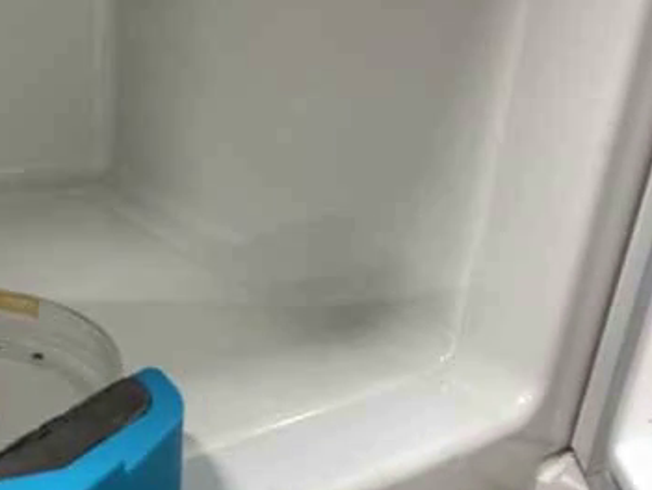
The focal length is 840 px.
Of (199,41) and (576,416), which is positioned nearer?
(576,416)

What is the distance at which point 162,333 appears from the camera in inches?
10.84

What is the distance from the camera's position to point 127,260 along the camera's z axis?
0.332 m

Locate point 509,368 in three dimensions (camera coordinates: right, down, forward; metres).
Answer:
(0.056, 0.038, 0.261)

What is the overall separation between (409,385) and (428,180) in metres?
0.070

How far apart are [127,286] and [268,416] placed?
10.2cm

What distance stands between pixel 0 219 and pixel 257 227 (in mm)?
111

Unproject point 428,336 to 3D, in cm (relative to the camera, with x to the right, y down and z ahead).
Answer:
(3.4, 3.1, 28.3)

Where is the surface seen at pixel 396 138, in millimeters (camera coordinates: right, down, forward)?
(24, -36, 294)

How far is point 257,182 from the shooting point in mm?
346

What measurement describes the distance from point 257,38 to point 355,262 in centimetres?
10.3

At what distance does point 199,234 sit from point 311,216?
0.060 m

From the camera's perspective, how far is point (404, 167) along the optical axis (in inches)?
11.49

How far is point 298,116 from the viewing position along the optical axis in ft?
1.075

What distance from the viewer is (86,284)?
0.305 metres

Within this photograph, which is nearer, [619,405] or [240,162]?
[619,405]

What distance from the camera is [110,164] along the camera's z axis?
41.9 centimetres

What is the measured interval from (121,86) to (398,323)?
0.201 metres

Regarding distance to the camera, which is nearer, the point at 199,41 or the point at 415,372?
the point at 415,372

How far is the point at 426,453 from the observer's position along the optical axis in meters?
0.223

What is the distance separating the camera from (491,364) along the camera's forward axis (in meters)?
0.265
